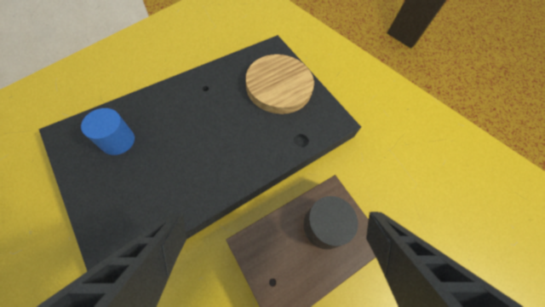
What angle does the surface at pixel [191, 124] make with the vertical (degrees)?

90

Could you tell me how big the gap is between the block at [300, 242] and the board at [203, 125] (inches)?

0.7

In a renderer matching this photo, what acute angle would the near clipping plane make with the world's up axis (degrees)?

63

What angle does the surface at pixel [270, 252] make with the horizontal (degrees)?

0

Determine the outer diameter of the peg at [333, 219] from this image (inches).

1.0

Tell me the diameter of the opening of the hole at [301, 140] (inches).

0.4

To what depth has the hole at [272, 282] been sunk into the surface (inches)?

0.2

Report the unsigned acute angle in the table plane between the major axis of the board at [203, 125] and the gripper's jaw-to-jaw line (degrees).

33

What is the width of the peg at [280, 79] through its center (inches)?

2.1

